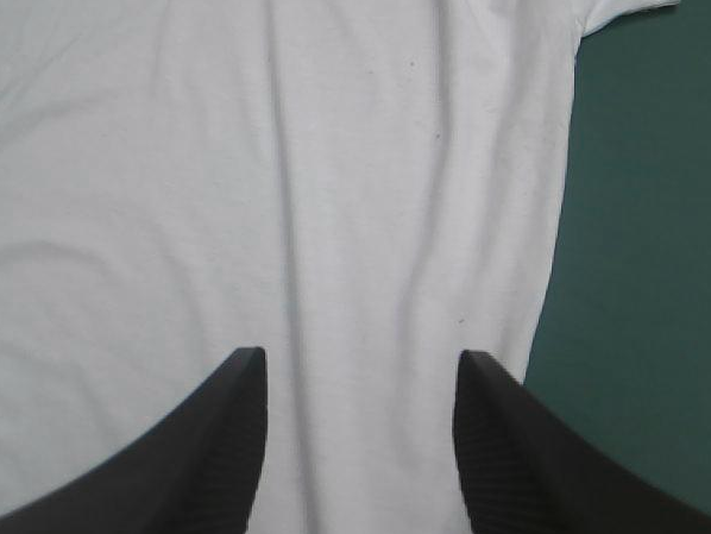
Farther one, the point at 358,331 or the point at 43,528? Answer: The point at 358,331.
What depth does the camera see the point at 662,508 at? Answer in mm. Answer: 70 millimetres.
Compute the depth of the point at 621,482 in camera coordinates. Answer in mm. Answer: 76 millimetres.
